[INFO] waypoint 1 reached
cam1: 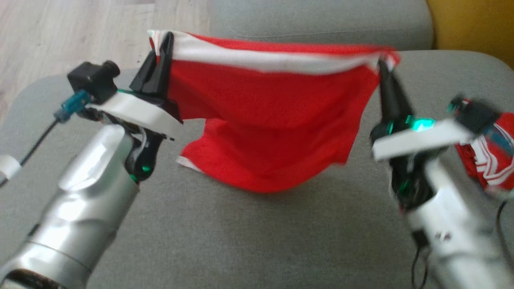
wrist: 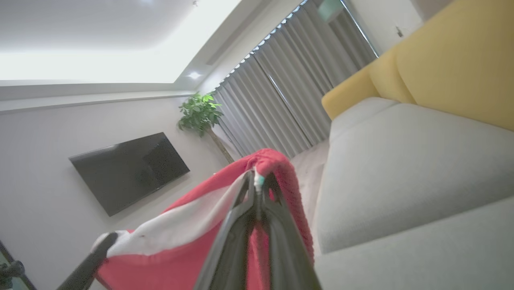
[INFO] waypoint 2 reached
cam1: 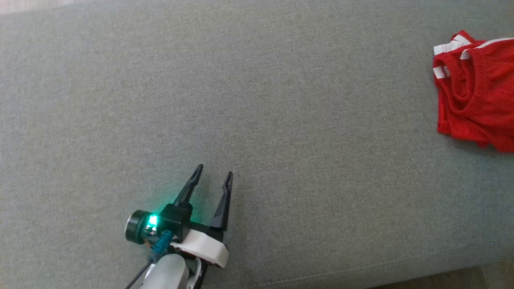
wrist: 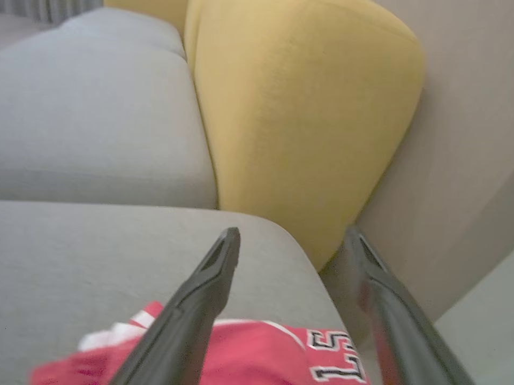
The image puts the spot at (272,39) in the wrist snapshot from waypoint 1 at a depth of 3.3 metres.
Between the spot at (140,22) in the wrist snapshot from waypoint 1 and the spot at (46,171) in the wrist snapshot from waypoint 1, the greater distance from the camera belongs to the spot at (140,22) in the wrist snapshot from waypoint 1.
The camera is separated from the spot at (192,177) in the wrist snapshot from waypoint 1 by 3.0 metres.
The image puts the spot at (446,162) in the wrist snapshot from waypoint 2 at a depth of 0.4 metres.
